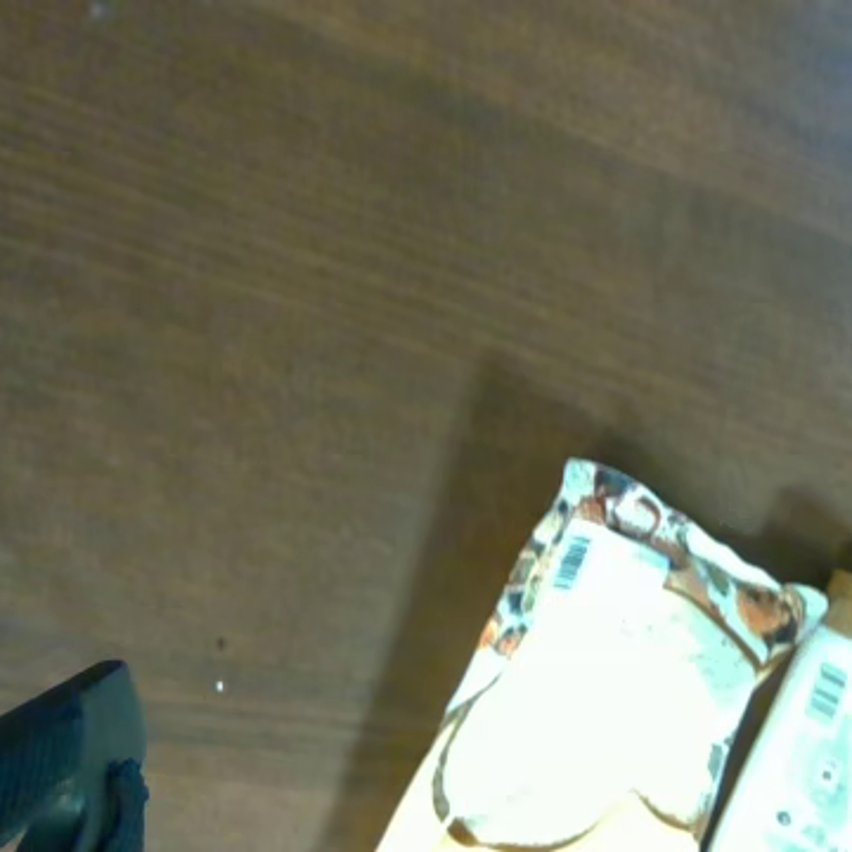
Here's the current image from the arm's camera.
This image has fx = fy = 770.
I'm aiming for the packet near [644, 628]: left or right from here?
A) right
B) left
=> A)
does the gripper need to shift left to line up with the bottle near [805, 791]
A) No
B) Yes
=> A)
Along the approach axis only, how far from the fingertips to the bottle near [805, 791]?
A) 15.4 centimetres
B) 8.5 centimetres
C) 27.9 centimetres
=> A)
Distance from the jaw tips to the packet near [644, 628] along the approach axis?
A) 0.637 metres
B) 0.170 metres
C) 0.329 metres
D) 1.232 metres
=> B)
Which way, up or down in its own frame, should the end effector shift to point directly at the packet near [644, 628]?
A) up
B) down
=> B)
